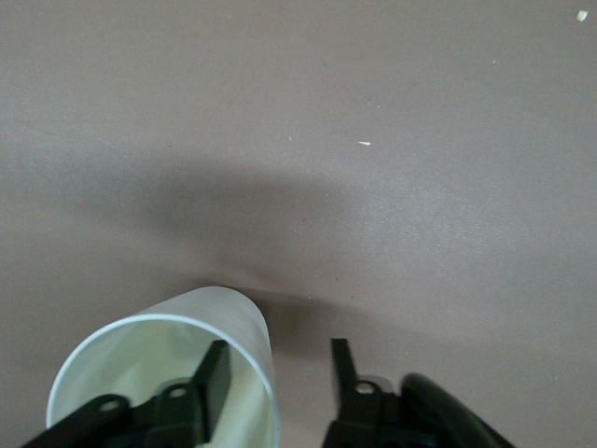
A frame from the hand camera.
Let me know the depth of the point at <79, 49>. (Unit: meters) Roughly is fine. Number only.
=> 0.19
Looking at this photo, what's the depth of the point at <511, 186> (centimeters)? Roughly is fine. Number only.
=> 19
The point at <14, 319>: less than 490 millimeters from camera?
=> Yes
